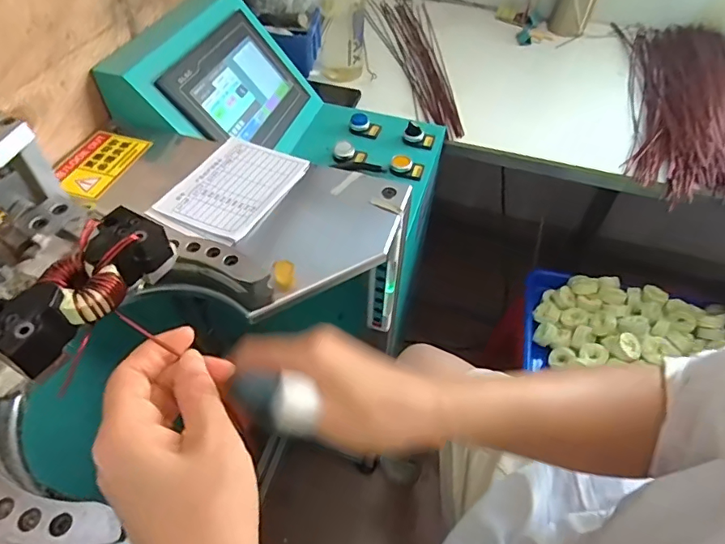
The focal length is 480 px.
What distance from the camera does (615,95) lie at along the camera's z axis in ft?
3.330

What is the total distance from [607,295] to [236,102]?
0.615 m

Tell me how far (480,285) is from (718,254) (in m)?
0.667

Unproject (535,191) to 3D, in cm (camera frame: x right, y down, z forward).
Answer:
(47.7, -22.2, 133.0)

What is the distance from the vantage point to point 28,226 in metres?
0.300

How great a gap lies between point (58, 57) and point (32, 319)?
1.235ft

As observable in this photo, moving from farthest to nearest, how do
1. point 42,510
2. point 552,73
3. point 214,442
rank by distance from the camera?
1. point 552,73
2. point 42,510
3. point 214,442

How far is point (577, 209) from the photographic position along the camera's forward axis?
135.0cm

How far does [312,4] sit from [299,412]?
30.31 inches

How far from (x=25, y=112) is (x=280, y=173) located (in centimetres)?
24.8

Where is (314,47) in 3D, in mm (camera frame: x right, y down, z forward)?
(-86, -405, 860)

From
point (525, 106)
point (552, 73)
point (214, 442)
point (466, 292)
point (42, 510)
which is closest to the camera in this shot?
point (214, 442)

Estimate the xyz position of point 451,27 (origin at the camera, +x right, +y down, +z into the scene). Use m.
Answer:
(0.194, -0.533, 1.042)

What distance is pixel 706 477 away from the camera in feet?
0.811

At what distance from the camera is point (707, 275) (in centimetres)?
140.0

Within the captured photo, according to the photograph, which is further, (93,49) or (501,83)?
(501,83)

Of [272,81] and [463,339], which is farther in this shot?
[463,339]

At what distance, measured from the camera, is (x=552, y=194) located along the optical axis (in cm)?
132.5

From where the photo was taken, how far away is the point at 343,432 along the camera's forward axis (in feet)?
0.879

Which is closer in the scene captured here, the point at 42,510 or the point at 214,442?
the point at 214,442

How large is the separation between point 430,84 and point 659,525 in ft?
2.461

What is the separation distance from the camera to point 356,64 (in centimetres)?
84.4

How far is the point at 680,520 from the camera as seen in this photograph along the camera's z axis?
9.84 inches
